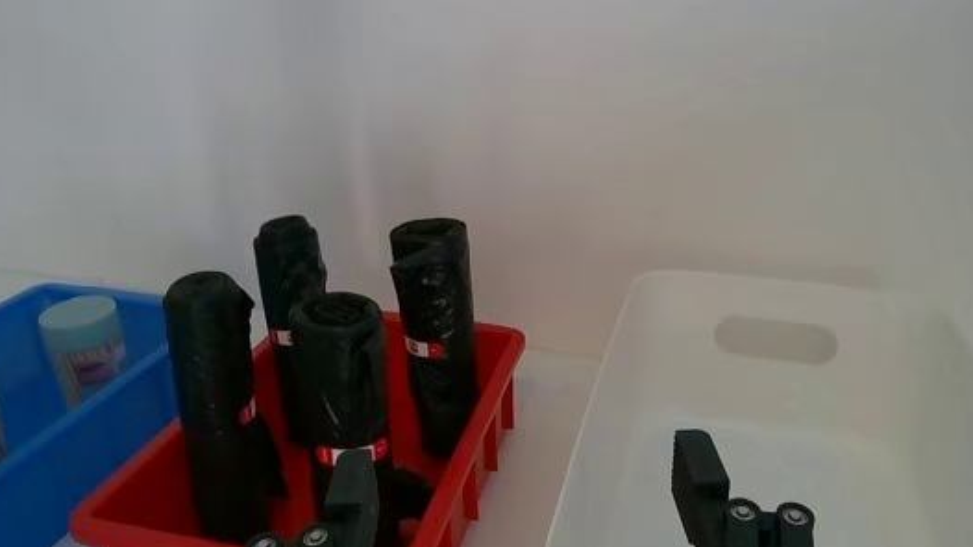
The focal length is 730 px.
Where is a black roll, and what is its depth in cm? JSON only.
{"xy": [430, 248], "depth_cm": 42.5}
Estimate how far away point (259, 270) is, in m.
0.46
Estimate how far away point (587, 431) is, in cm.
34.7
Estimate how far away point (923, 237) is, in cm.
50.5
